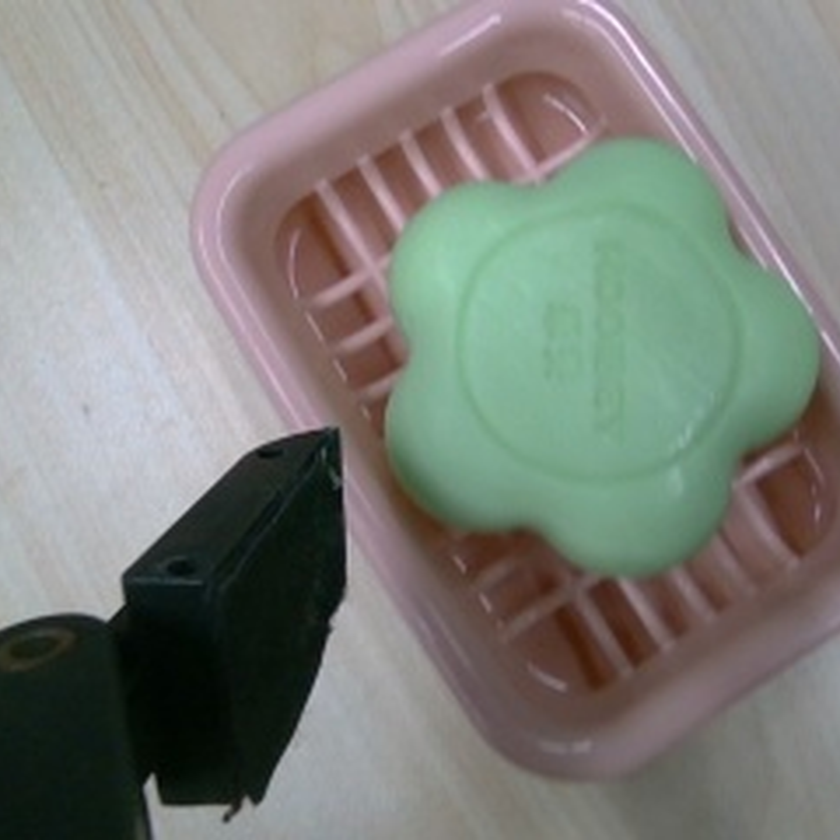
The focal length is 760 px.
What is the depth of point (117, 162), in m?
0.158
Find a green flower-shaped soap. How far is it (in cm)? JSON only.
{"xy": [614, 344], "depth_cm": 10.5}
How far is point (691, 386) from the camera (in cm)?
10.5
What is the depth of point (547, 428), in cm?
10.4
